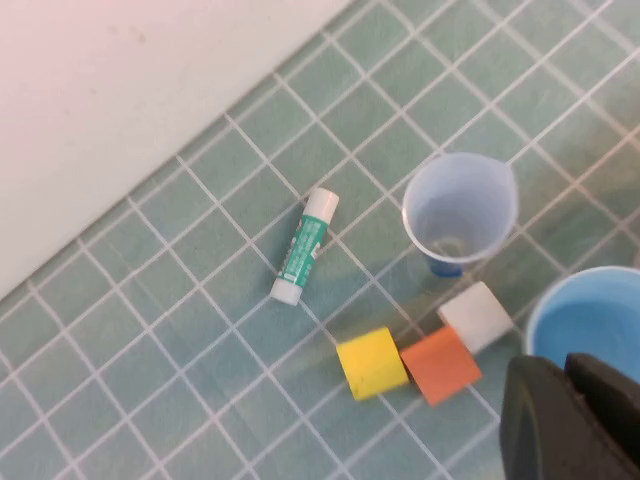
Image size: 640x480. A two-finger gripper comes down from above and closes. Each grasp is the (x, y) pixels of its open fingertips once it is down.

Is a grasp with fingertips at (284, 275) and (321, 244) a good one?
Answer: No

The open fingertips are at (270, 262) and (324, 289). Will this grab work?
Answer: Yes

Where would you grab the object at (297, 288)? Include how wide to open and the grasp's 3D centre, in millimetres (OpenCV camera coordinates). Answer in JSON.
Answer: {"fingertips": [[280, 239], [334, 258]], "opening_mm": 41, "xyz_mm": [-10, 2, 425]}

